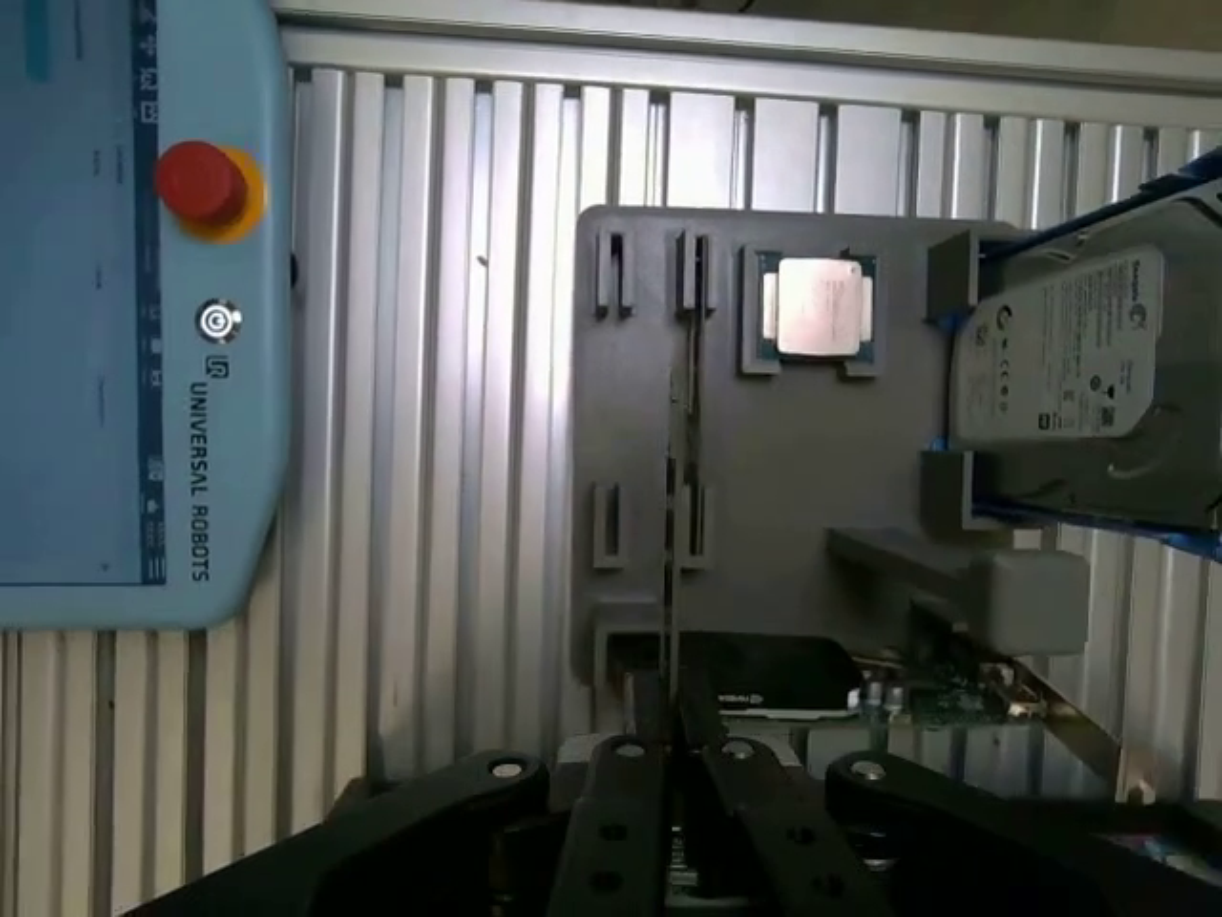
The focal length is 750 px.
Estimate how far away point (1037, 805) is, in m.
0.353
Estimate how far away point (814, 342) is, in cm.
33.0
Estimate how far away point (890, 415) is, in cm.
34.7
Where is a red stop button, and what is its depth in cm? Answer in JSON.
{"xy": [201, 182], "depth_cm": 27.3}
